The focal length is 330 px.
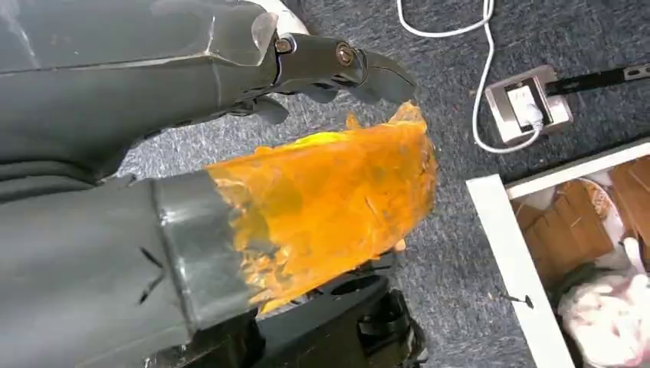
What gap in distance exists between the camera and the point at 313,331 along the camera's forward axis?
186 millimetres

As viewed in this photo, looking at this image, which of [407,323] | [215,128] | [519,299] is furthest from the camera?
[215,128]

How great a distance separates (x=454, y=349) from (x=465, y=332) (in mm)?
38

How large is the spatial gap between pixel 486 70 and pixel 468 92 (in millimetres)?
49

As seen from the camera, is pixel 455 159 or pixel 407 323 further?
pixel 455 159

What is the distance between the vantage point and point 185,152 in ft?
2.39

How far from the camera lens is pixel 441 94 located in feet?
2.02

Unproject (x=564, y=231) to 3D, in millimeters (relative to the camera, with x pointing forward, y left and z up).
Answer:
(547, -393, -78)

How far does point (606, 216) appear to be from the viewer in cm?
54.0

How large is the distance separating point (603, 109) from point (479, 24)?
25.8 centimetres

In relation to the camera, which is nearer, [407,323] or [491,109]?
[407,323]

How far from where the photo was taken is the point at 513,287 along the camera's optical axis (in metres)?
0.54

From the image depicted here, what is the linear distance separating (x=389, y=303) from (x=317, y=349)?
9.4 cm

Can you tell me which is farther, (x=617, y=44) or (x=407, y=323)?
(x=617, y=44)

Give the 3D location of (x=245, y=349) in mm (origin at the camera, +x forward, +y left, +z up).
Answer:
(163, 43, -82)

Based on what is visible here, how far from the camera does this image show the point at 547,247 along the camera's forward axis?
55.0 cm

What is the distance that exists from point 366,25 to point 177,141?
0.48 m

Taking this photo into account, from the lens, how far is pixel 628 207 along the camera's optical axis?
49.6 centimetres

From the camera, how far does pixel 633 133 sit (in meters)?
0.55

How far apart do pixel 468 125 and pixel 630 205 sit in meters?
0.27

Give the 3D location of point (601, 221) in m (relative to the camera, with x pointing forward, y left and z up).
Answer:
(0.541, -0.451, -0.059)

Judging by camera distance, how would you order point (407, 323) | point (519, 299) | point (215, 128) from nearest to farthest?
point (407, 323) → point (519, 299) → point (215, 128)

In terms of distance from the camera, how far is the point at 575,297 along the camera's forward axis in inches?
19.47
